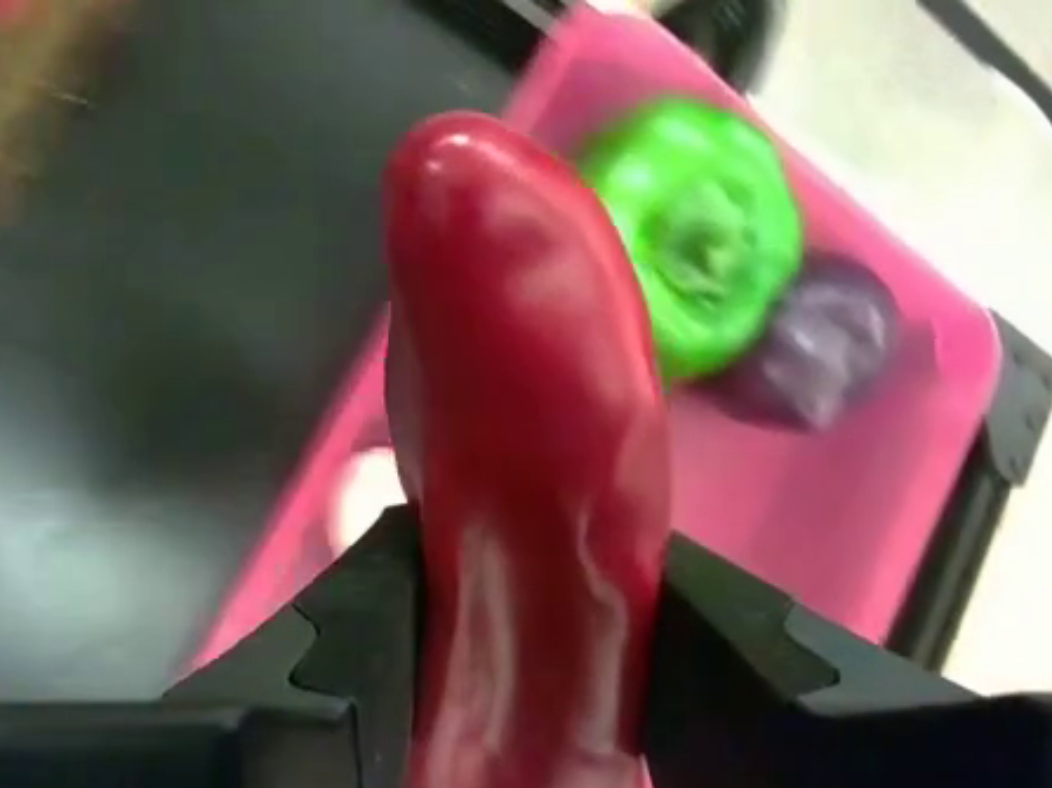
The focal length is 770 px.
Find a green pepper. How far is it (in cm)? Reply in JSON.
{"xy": [681, 165], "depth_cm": 20.3}
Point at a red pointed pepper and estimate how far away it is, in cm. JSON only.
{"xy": [528, 412], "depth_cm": 7.7}
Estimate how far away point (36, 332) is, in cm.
22.5
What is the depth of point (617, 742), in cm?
8.7
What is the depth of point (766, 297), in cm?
21.6
